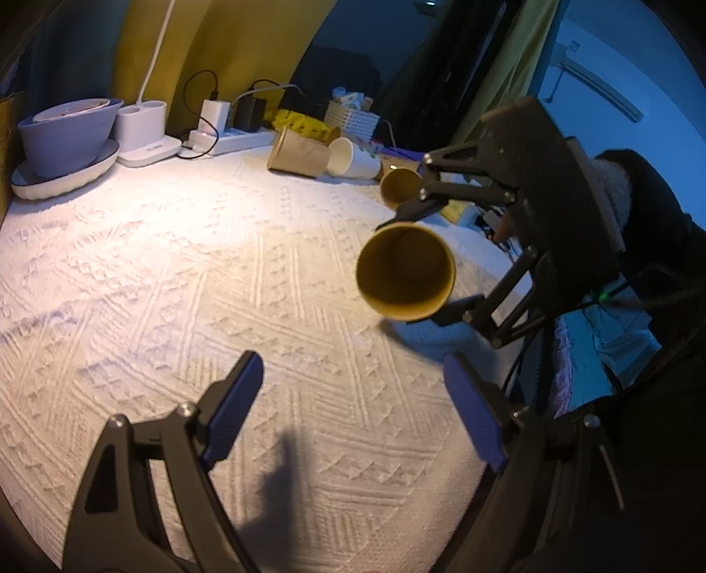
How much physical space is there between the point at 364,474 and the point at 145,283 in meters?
0.183

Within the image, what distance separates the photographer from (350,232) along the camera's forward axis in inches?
12.21

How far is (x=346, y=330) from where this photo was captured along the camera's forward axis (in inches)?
7.71

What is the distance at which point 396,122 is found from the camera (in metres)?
1.141

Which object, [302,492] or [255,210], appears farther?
[255,210]

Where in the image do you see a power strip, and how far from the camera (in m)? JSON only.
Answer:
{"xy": [234, 138], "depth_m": 0.368}

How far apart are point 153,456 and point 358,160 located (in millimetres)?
449

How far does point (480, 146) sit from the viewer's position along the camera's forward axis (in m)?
0.152

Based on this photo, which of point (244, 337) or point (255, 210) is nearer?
point (244, 337)

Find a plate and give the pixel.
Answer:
[57, 189]

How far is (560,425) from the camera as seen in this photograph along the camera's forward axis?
60 millimetres

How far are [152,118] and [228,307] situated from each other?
1.113 ft

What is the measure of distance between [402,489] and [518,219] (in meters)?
0.177

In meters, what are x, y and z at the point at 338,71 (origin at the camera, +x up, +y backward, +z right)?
(0.628, -0.608, -0.039)

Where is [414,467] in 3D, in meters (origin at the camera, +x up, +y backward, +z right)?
(-0.107, -0.130, 0.037)

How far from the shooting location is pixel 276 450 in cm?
11.3

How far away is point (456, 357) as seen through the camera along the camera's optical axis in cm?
10.6

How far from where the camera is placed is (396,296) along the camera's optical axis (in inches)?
8.56

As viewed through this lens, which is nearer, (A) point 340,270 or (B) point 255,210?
(A) point 340,270
